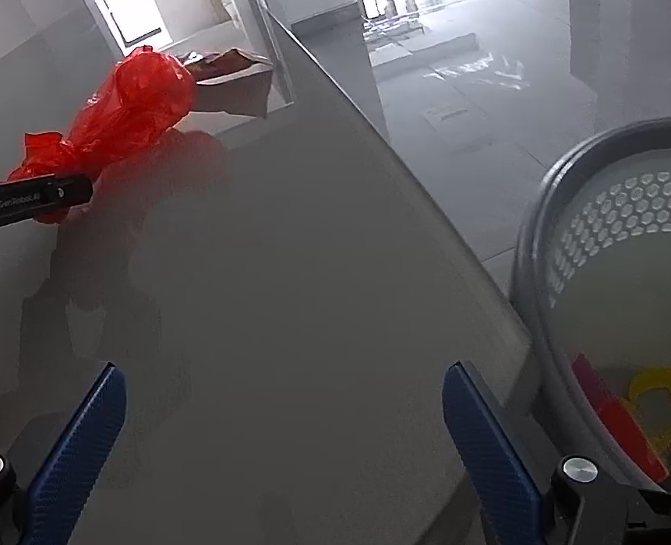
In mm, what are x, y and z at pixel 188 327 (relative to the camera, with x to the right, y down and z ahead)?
(-65, 25, 206)

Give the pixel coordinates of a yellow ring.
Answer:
(658, 396)

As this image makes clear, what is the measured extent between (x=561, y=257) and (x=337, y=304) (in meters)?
0.151

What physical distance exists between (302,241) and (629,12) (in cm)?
248.8

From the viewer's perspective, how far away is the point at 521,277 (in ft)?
0.673

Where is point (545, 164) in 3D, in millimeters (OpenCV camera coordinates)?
(620, -307, 1287)

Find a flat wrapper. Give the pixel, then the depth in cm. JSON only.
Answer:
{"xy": [224, 63], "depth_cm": 33.0}

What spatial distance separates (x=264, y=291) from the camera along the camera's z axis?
0.209m

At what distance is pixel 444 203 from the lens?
1283mm

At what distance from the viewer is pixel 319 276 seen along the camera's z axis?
0.207m

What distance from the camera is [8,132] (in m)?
0.465

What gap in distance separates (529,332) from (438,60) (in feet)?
6.125

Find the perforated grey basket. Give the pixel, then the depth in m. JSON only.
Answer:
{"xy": [555, 223], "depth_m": 0.230}

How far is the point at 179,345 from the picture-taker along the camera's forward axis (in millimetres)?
200

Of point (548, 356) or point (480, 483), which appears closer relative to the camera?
point (480, 483)

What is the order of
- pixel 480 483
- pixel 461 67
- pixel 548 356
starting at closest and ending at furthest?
pixel 480 483 < pixel 548 356 < pixel 461 67

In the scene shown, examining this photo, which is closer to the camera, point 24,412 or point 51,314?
point 24,412

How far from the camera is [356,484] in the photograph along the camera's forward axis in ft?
0.484

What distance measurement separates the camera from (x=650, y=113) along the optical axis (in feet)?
4.298

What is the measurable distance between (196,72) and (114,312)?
21.0 cm
